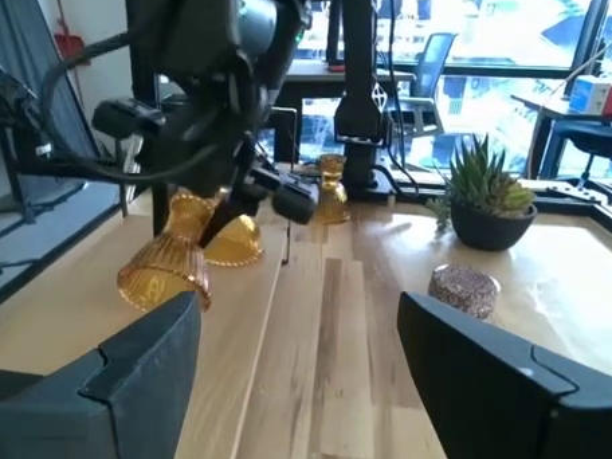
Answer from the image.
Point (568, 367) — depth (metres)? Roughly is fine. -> roughly 0.07 metres
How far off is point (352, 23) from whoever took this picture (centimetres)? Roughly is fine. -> roughly 57 centimetres
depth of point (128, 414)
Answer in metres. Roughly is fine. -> roughly 0.06 metres
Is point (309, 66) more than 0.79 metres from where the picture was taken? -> yes
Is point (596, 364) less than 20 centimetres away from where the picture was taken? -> no
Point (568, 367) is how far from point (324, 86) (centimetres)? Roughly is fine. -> roughly 121 centimetres
